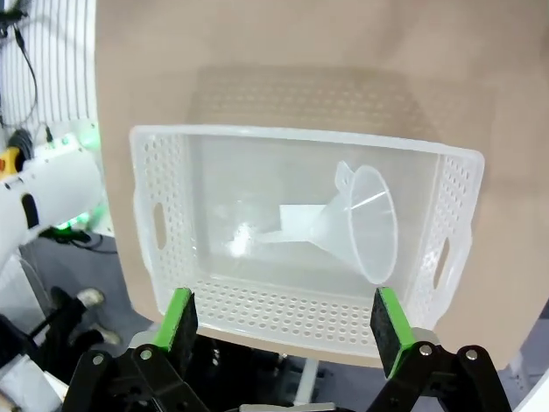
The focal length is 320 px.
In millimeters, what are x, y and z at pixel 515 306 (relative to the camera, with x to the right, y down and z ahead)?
(302, 125, 303)

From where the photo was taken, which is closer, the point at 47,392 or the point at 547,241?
the point at 547,241

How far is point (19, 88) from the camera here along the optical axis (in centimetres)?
53.3

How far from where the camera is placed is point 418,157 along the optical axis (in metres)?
0.276

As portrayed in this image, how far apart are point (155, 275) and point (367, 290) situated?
0.235 m

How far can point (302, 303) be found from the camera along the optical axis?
0.360 m

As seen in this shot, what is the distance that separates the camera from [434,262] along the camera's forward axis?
308 millimetres

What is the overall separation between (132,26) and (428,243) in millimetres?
400

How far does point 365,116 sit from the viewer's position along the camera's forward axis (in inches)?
10.81

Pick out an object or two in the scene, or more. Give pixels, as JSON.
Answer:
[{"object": "clear funnel", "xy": [365, 222]}]

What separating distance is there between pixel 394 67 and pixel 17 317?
9.371 ft

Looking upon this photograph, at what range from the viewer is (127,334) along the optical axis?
195.1 cm

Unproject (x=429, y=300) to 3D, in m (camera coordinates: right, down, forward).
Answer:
(0.156, 0.095, 0.285)

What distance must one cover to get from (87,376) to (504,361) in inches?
19.84

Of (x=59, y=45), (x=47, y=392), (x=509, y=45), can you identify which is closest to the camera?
(x=509, y=45)

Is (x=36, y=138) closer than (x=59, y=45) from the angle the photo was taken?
No

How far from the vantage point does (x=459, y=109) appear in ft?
0.814

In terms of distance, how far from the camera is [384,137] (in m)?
0.216
